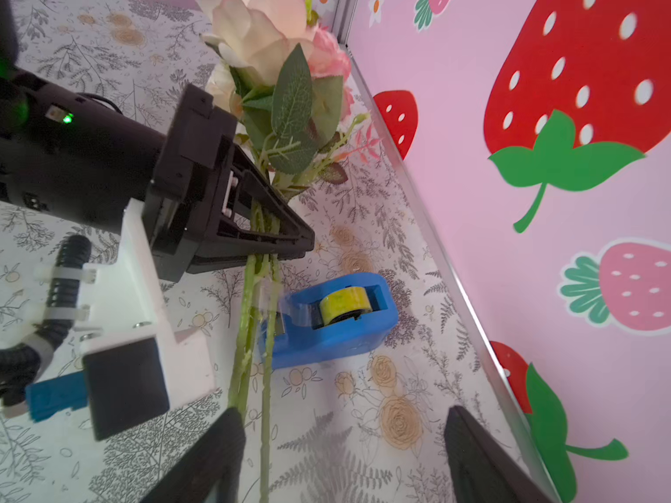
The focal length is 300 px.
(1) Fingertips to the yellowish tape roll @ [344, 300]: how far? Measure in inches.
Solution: 5.8
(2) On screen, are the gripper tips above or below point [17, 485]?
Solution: above
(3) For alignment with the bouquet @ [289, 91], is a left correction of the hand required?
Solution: yes
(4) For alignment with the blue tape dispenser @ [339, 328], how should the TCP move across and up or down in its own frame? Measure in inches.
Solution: 0.2 left, 2.7 down
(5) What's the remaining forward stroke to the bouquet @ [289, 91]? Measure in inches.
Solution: 5.5
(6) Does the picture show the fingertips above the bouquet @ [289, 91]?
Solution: no
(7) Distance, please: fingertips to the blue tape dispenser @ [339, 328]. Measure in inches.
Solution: 5.9
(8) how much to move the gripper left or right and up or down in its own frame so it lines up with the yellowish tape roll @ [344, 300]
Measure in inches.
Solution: 0.1 left, 1.8 down
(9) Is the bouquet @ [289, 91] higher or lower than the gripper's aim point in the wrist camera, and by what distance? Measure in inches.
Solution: 3.7 up
